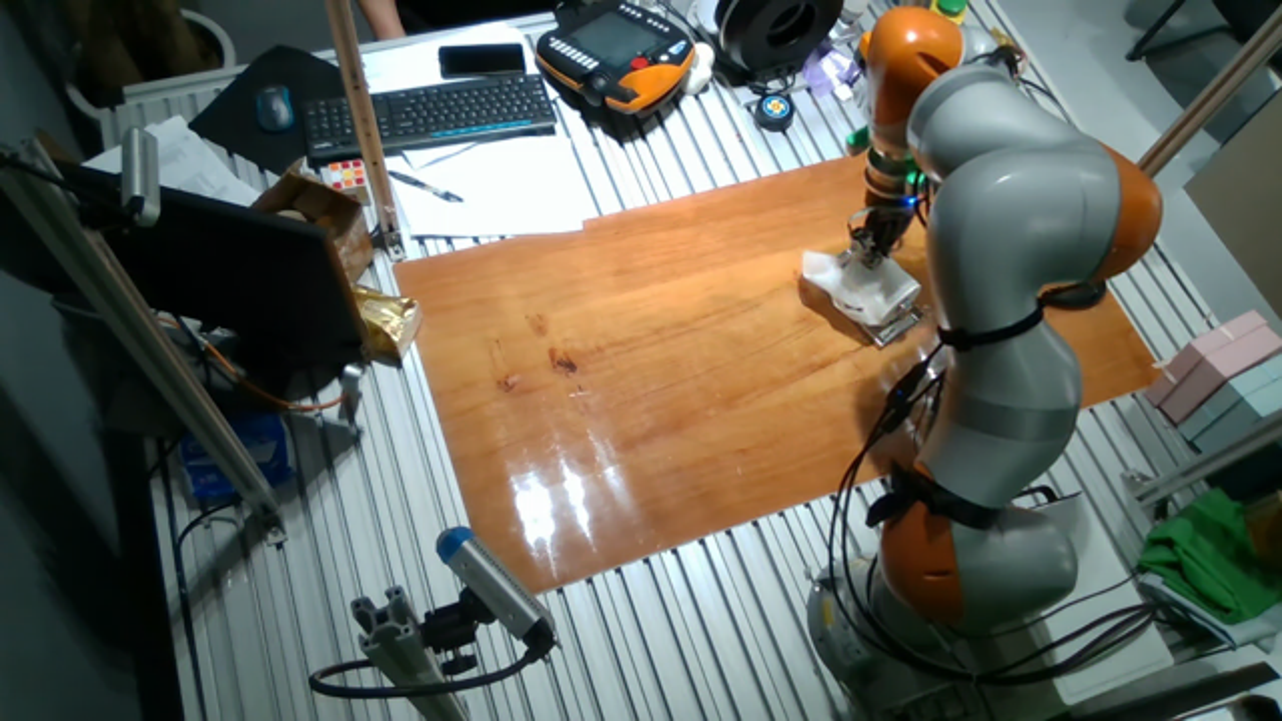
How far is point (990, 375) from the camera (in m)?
0.910
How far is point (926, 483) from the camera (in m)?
0.970
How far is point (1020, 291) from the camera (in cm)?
87.3
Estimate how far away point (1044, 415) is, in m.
0.907
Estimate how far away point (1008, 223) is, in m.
0.847
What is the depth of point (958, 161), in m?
1.005
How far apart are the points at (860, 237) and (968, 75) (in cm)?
39.8
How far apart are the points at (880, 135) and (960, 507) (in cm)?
57.4
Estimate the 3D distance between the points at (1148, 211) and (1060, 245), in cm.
9.2
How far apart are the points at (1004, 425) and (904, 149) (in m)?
0.501
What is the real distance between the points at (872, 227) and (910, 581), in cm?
62.5
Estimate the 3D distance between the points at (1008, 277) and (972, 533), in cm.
27.1
